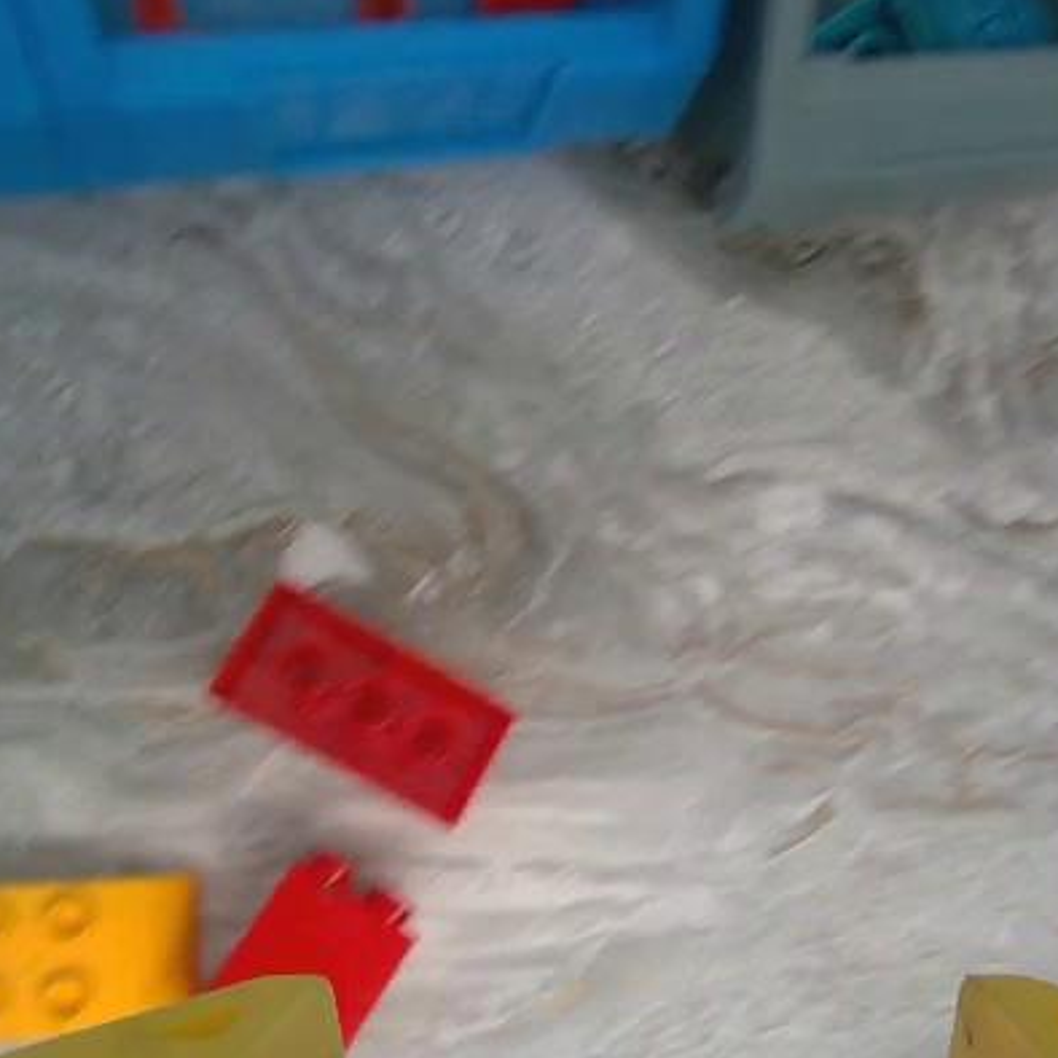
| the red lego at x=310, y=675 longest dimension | 6.3 cm |
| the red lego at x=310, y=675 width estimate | 3.0 cm |
